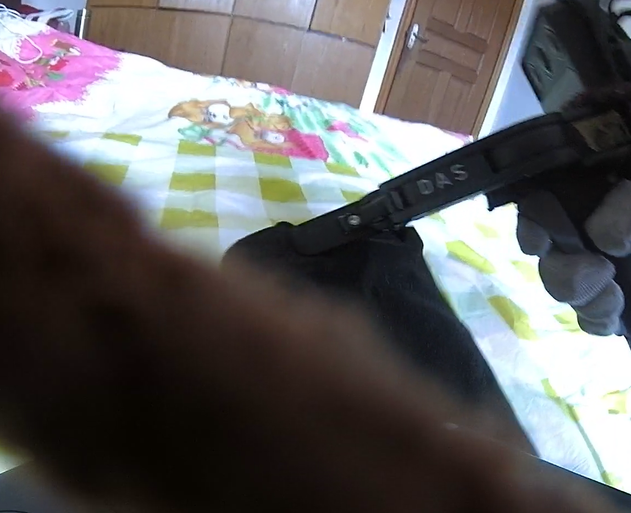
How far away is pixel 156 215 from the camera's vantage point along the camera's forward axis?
39.1 centimetres

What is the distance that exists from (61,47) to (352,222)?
123.5cm

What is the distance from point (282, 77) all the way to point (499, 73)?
1930 millimetres

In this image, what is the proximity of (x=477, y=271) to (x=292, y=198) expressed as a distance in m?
0.242

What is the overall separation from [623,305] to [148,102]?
88.5 cm

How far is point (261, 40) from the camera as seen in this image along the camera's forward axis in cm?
212.2

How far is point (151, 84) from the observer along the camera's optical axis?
3.025 feet

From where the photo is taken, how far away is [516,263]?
54.3cm

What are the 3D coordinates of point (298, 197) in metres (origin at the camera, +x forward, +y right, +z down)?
(0.514, -0.021, -0.074)

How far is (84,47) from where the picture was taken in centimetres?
101.7

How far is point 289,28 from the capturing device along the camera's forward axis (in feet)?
6.930

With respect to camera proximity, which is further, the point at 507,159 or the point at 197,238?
the point at 197,238

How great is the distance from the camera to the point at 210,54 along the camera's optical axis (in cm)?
211.0

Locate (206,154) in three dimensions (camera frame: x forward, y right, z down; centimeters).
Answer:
(57.5, -15.6, -15.2)

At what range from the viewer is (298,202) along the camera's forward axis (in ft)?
1.659

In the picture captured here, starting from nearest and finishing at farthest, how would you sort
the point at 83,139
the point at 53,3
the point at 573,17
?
the point at 573,17, the point at 83,139, the point at 53,3

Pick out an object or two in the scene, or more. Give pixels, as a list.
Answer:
- pants (405, 299)

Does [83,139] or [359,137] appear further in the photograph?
[359,137]
